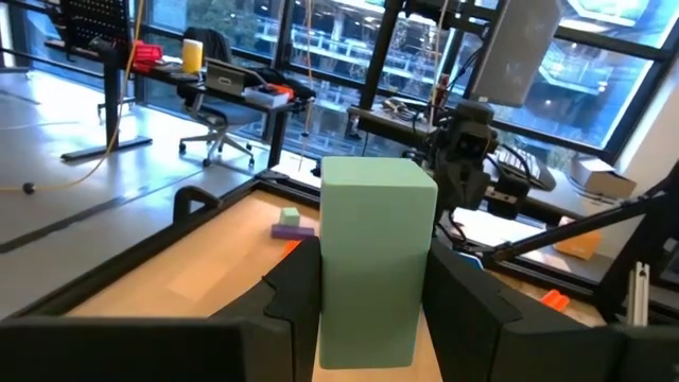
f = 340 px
Which of the surface at [662, 131] and the light teal rectangular toy block at [377, 261] is the camera farther from? Use a full sentence. -> Given the surface at [662, 131] and the light teal rectangular toy block at [377, 261], the farther one from the lens is the surface at [662, 131].
Distance from camera: which is greater, the surface at [615, 161] or the surface at [292, 308]? Use a full sentence. -> Given the surface at [615, 161] and the surface at [292, 308], the farther one from the lens is the surface at [615, 161].
please estimate depth for the surface at [592, 46]
Use a full sentence. -> From the viewpoint of this photo, the surface at [592, 46] is 286 cm away.
What depth does the camera see the surface at [110, 151] at? Use a full sentence. -> Relative to the camera, the surface at [110, 151] sits at a depth of 266 cm.
What's the camera's distance to the surface at [390, 301]? Use a full sentence. -> The surface at [390, 301] appears at a camera distance of 10 cm.
Distance, the light teal rectangular toy block at [377, 261] to the surface at [592, 46]? Use a full sentence. -> The light teal rectangular toy block at [377, 261] and the surface at [592, 46] sit about 370 cm from each other.
What's the distance to the surface at [140, 276] from the camera position? Use a full sentence. -> From the viewpoint of this photo, the surface at [140, 276] is 43 cm away.
